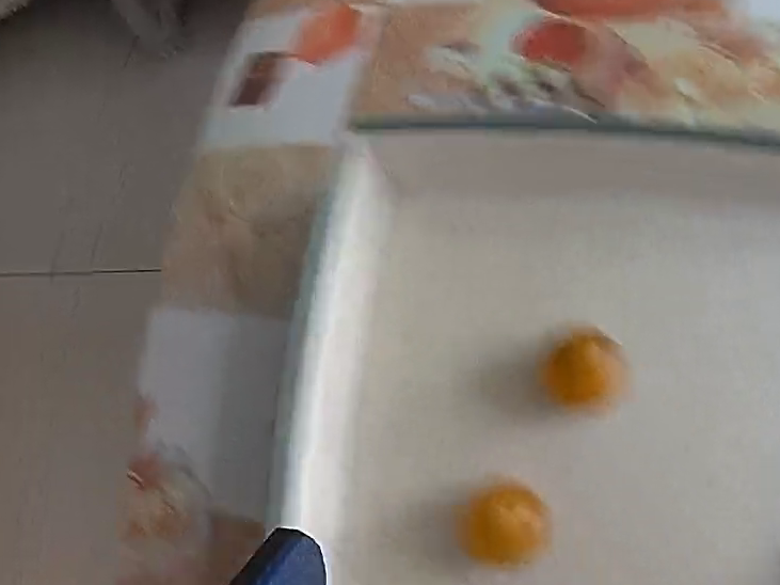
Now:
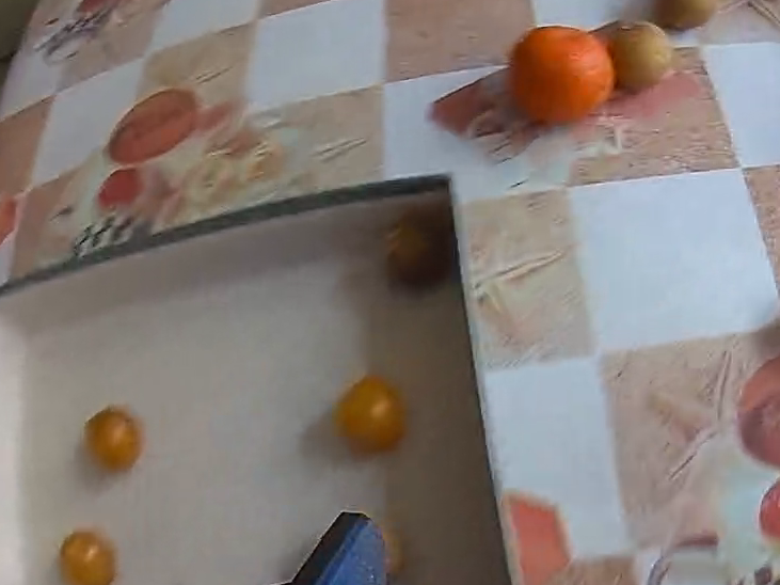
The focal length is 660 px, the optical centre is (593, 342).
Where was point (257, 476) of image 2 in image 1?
[777, 453]
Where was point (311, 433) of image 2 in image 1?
out of view
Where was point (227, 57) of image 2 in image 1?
out of view
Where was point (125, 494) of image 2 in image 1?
[568, 443]
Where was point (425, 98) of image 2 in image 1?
out of view
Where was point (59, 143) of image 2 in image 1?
out of view
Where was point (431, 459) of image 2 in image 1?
out of view
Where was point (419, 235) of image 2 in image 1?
out of view
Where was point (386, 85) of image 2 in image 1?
out of view
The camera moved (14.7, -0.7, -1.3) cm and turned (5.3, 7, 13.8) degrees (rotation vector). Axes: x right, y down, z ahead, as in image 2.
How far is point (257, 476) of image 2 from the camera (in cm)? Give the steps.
Same point in image 1: (777, 453)
Lens distortion: too large to triangulate
Depth ≈ 19.2 cm
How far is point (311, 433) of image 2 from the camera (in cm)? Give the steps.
Same point in image 1: out of view, so can't triangulate
Depth ≈ 19.8 cm
